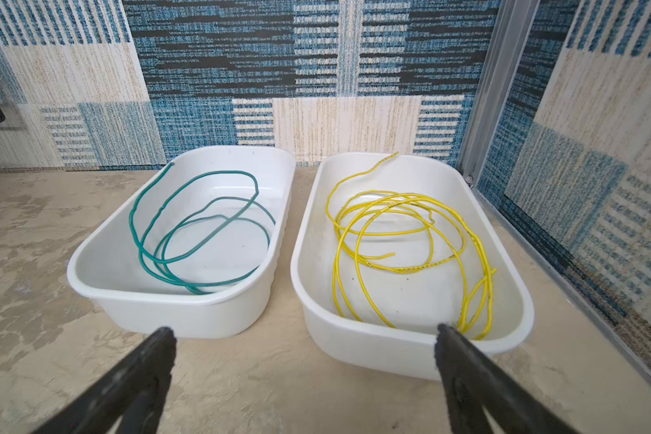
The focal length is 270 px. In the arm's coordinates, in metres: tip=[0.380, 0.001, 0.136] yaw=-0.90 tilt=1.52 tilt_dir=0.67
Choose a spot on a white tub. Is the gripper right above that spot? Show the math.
White tub: pixel (417, 299)
Spot straight below the gripper: below the picture
Offset right in the picture ≈ 0.104 m
Offset up in the picture ≈ 0.112 m
Picture right, in the arm's axes = (cos(yaw), sin(yaw)) = (cos(-0.90), sin(-0.90)) = (0.622, -0.783)
Picture up, in the arm's axes = (-sin(yaw), cos(yaw)) = (0.783, 0.622)
Move = offset right × picture right + offset up × picture up = 0.104 × (0.622, -0.783) + 0.112 × (0.783, 0.622) = (0.152, -0.012) m
Target = tip + move = (0.380, 0.001) + (0.152, -0.012) = (0.532, -0.011) m
Length of the move = √(0.152² + (-0.012)²) = 0.152 m
Lined up (within 0.02 m)? 0.152 ≥ 0.02, so no
